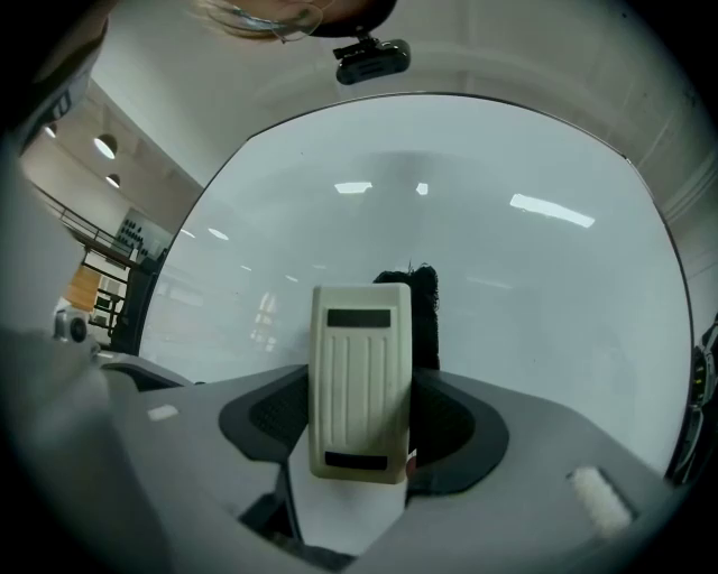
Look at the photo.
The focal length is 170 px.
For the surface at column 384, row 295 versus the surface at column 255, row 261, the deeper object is the surface at column 255, row 261.
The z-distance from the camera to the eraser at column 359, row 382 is 2.9 in.
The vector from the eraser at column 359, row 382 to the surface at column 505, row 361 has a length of 4.1 in.
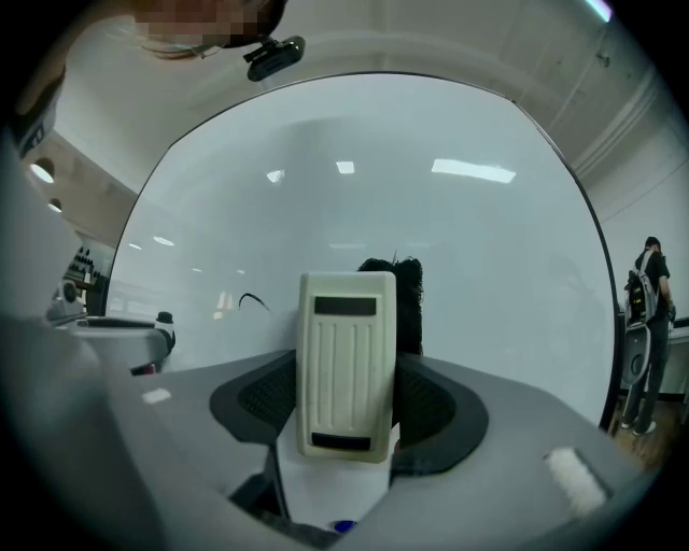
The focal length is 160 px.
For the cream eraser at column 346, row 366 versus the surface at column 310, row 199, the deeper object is the surface at column 310, row 199.
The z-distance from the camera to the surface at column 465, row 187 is 5.4 in.
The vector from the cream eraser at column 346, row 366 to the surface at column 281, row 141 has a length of 11.6 in.
